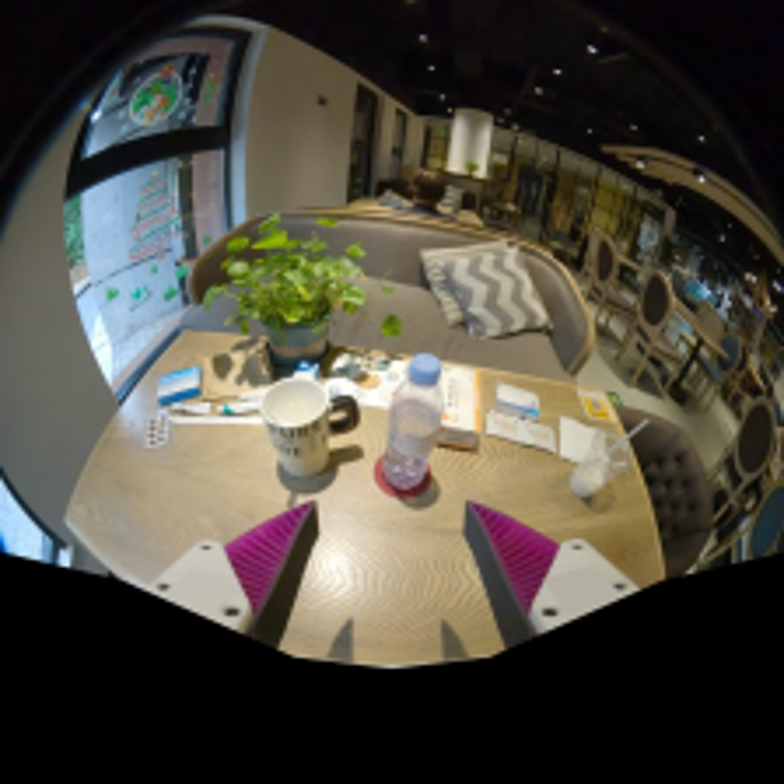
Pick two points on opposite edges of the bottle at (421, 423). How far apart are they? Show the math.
Real size: about 5.9 cm
Opposite edges: (389, 415), (440, 428)
Apparent size = sqrt((440 - 389)^2 + (428 - 415)^2) = 53 px
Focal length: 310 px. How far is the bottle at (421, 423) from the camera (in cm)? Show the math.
Distance = focal length * real size / apparent size = 310 * 5.9 / 53 = 34.5 cm
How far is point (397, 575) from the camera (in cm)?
34.4
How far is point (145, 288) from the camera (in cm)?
98.4
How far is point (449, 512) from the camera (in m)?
0.421
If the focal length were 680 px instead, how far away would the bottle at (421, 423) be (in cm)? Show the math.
Distance = focal length * real size / apparent size = 680 * 5.9 / 53 = 75.7 cm
